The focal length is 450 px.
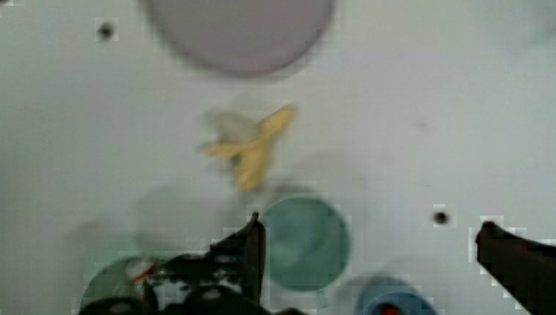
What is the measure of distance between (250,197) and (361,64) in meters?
0.226

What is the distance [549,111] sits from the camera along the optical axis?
577 millimetres

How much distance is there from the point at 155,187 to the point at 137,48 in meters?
0.174

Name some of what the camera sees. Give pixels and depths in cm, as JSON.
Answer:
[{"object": "green cup", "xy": [305, 241], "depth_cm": 56.2}]

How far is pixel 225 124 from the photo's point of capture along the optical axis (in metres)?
0.566

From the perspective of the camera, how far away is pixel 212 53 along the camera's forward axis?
0.558 metres

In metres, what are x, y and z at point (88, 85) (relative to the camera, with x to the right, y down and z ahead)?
(-0.234, -0.089, 0.559)

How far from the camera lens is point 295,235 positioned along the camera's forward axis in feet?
1.848

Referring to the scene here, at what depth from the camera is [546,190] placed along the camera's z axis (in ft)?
1.895

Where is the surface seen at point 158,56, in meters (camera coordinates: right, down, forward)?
(-0.148, -0.126, 0.558)

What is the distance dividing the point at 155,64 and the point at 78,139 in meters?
0.133

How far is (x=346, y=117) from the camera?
582 mm

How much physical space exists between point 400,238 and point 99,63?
1.435ft

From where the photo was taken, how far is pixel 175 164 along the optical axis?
0.571 m

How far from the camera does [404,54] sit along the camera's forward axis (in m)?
0.590
